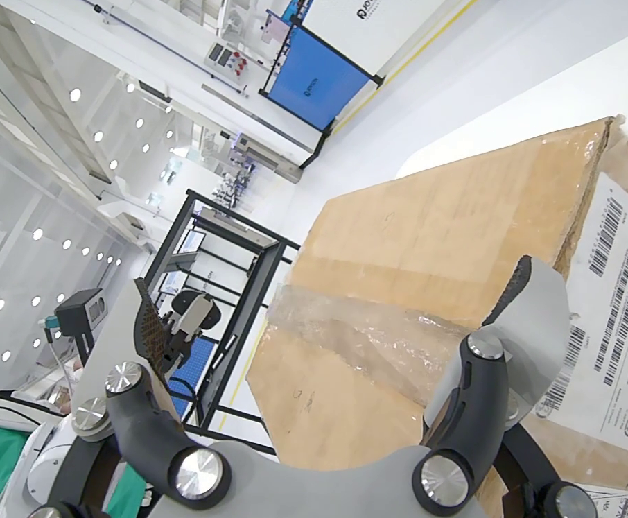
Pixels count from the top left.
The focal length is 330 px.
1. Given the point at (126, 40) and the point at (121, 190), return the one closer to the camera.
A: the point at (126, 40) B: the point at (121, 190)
A
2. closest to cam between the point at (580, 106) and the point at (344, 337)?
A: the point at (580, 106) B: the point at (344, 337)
B
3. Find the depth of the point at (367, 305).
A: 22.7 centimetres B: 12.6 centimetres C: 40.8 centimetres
A
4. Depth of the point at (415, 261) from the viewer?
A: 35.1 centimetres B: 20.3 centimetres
B
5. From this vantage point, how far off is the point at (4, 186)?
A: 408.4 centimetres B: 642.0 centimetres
A
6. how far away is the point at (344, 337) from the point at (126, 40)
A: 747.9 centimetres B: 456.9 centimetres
B
